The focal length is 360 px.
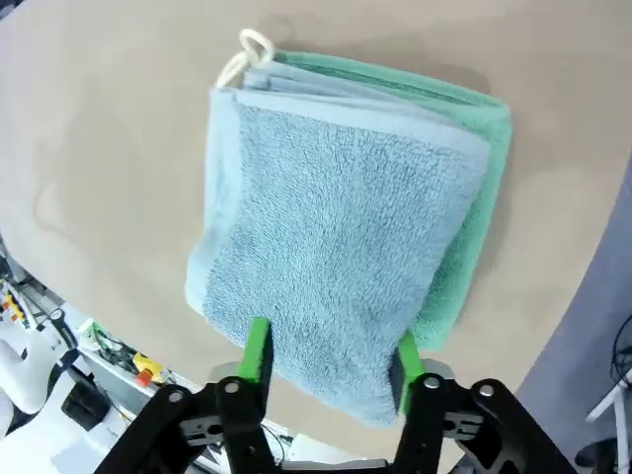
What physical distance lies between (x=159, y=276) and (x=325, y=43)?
324 mm

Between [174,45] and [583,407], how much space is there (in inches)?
75.21

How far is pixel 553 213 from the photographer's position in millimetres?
188

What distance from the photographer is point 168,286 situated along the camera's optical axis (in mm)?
401

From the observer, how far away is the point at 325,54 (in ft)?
0.656

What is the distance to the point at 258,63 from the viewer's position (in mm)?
208

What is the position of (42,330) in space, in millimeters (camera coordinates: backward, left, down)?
(-765, 760, 245)

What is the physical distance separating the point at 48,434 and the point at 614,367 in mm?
4010

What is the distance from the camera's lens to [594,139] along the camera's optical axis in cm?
15.6

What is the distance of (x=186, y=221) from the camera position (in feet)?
1.073

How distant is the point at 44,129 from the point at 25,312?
1.793m

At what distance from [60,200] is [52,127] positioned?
12.0cm

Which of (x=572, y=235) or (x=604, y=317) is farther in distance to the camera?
(x=604, y=317)

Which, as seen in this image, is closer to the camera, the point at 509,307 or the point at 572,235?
the point at 572,235

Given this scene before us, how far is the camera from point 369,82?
0.640 feet

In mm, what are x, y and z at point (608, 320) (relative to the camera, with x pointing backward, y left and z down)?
(-995, -1078, 291)

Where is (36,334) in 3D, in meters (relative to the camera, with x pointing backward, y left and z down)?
(-0.751, 0.779, 0.256)

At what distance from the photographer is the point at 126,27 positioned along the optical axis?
0.243m

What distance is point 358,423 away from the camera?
0.384m

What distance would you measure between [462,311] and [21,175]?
70.2 centimetres

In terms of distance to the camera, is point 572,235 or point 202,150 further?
point 202,150

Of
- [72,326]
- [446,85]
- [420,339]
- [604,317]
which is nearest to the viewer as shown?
[446,85]

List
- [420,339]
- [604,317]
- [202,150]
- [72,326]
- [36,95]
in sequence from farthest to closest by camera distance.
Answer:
[604,317] → [72,326] → [36,95] → [202,150] → [420,339]
